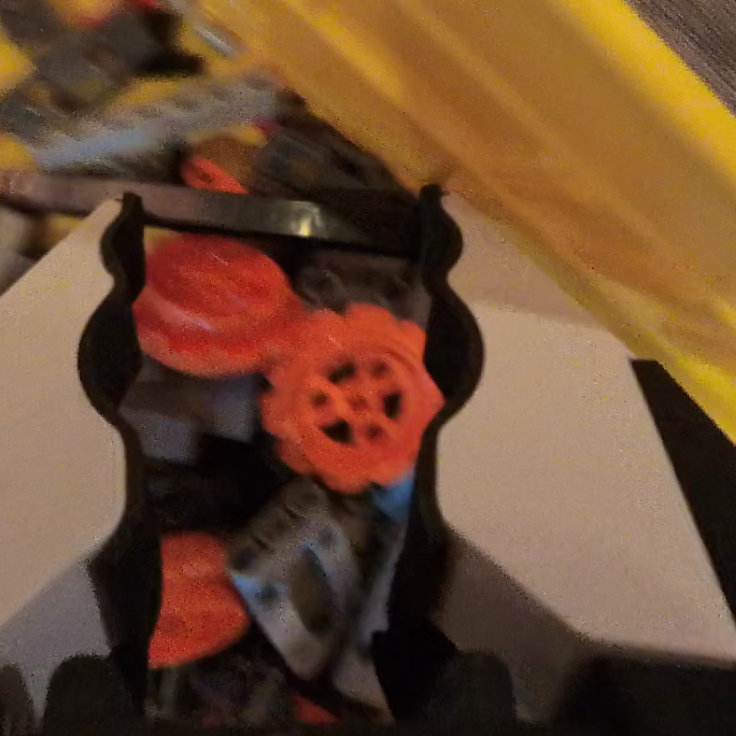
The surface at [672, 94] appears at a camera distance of 3.1 inches.
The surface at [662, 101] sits 3.1 inches from the camera.
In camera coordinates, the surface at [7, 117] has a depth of 5.7 inches.
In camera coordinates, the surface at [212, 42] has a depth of 6.0 inches.
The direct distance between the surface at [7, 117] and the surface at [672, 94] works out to 5.1 inches.
